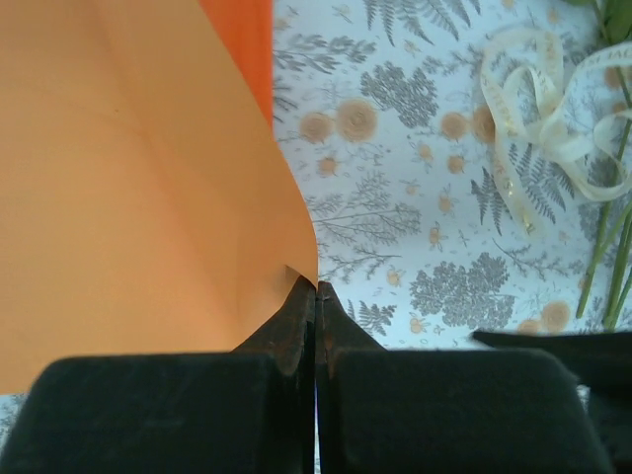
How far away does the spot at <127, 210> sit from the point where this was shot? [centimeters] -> The spot at <127, 210> sits about 33.6 centimeters away.
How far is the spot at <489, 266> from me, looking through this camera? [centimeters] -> Roughly 42.4 centimeters from the viewpoint.
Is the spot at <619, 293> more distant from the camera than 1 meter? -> no
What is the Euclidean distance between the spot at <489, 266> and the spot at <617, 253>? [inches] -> Around 7.0 inches, point to point.
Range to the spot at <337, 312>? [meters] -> It's about 0.105 meters away.
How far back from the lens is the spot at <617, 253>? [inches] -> Somewhere near 18.2 inches.
